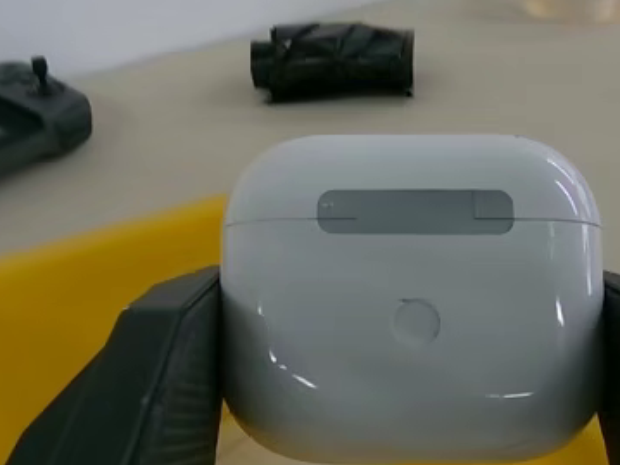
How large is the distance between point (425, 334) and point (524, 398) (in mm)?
14

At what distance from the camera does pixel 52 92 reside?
0.473 metres

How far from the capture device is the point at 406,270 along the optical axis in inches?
3.41

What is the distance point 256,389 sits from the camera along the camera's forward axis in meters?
0.088

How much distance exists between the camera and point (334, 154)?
0.306 ft

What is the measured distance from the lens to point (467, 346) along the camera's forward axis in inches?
3.29

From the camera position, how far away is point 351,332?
0.281ft

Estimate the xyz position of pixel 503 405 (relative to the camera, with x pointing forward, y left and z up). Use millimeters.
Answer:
(82, -24, -21)

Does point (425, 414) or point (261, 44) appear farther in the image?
point (261, 44)

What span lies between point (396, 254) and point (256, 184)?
2.1cm

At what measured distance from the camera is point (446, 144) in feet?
0.303

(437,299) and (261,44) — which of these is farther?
(261,44)

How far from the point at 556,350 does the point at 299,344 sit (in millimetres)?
32

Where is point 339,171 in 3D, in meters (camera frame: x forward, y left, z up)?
(0.091, -0.004, 0.008)

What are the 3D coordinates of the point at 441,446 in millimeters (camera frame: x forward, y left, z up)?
(85, -17, -27)

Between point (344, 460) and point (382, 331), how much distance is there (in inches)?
0.73

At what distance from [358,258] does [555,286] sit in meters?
0.025

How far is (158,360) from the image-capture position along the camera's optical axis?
0.232 feet

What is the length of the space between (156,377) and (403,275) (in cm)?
3.4

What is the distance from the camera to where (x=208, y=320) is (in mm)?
87
